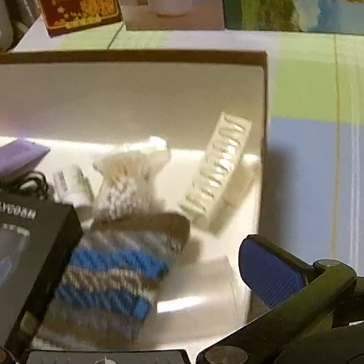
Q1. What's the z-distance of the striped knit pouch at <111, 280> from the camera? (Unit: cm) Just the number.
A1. 26.9

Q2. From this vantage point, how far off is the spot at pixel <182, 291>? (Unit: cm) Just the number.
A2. 28.8

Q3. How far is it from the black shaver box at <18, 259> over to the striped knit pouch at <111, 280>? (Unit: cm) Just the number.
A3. 7.5

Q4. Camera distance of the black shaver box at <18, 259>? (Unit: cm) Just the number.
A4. 28.3

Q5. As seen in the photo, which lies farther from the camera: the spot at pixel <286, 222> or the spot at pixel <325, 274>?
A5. spot at pixel <286, 222>

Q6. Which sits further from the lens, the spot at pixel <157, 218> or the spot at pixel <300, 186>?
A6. spot at pixel <300, 186>

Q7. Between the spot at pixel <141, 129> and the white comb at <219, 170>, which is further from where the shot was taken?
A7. spot at pixel <141, 129>

